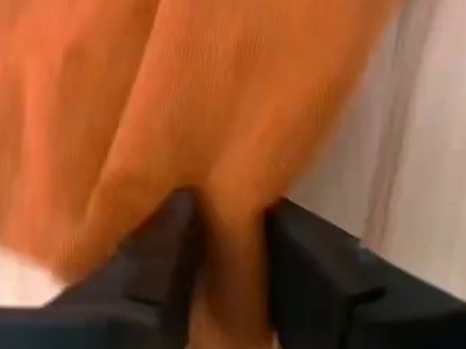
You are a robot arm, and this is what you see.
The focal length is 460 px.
(1) With a tolerance of 3 cm, is the gripper pointed at the fabric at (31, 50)? Write 1 for yes and 0 for no.
Solution: 0
(2) how far is the fabric in front of gripper along the direction its pointing
Solution: about 2.7 cm
